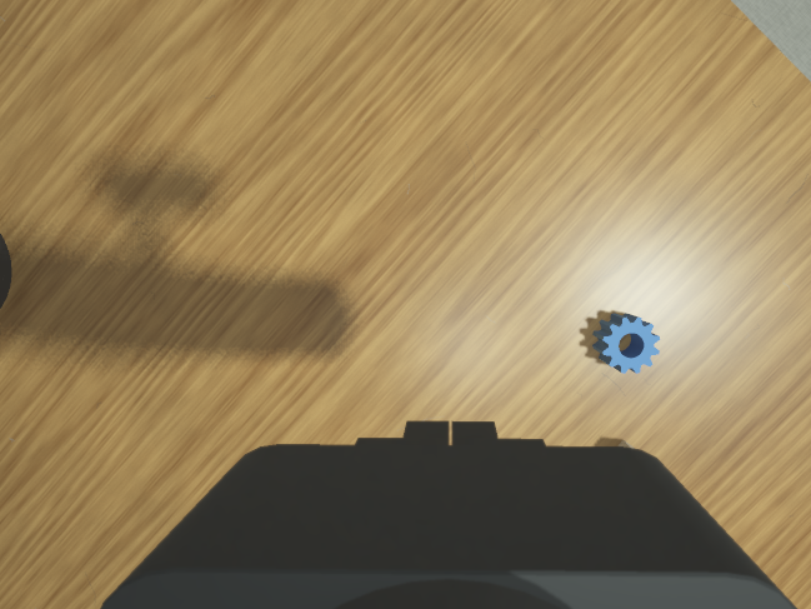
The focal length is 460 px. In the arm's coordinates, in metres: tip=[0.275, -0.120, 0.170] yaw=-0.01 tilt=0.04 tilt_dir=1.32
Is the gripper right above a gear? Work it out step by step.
Gear: at (635, 348)
Where the gripper would land: (448, 343)
Offset right in the image ≈ 0.119 m
Offset up in the image ≈ 0.000 m
Image right, in the arm's axes = (cos(yaw), sin(yaw)) = (cos(-0.01), sin(-0.01)) = (1.000, -0.010)
Image up, in the arm's axes = (-sin(yaw), cos(yaw)) = (0.010, 1.000)
Move = offset right × image right + offset up × image up = 0.119 × (1.000, -0.010) + 0.000 × (0.010, 1.000) = (0.119, -0.001) m
Goal = tip + move = (0.275, -0.120) + (0.119, -0.001) = (0.394, -0.121) m
Distance to move = √(0.119² + (-0.001)²) = 0.119 m
Lined up (within 0.02 m)? 0.119 ≥ 0.02, so no
